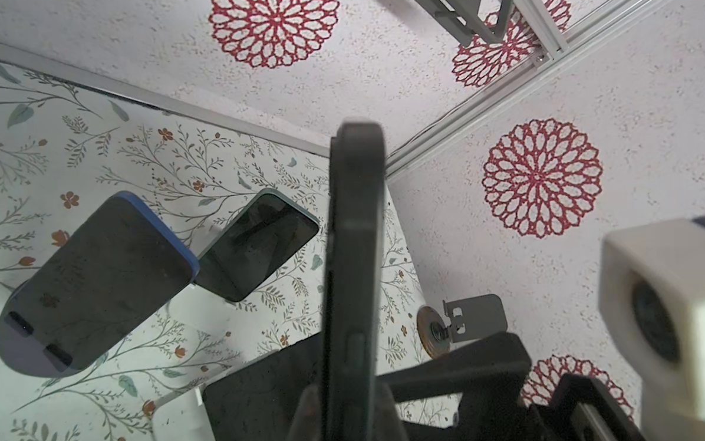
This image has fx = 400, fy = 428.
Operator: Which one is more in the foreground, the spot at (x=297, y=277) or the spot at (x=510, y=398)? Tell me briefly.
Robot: The closer one is the spot at (x=510, y=398).
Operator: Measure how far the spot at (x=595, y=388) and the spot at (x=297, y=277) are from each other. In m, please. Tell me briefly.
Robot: Best guess: 0.452 metres.
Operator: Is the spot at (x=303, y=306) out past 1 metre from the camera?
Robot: no
